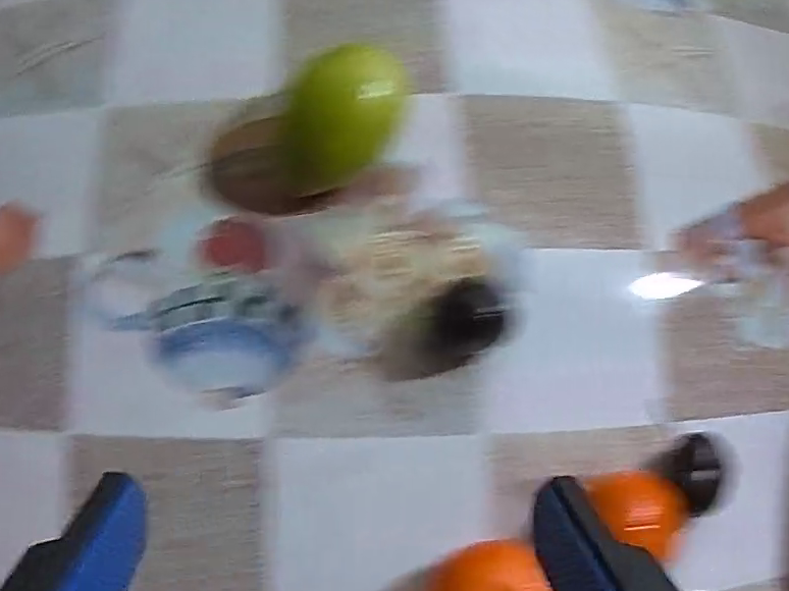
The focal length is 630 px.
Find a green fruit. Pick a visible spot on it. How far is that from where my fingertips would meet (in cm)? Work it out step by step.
Where the fingertips would meet: at (331, 474), depth: about 13.1 cm
Green fruit: at (348, 98), depth: about 18.5 cm
Ahead = object depth - fingertip depth = 18.5 - 13.1 = 5.4 cm
Right of the fingertips: about 0.5 cm
Down from the fingertips: about -10.0 cm
Total distance = sqrt(ahead^2 + right^2 + down^2) = sqrt(5.4^2 + 0.5^2 + (-10.0)^2) = 11.4 cm
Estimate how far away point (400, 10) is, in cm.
23.3
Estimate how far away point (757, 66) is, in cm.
22.9
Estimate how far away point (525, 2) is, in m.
0.23
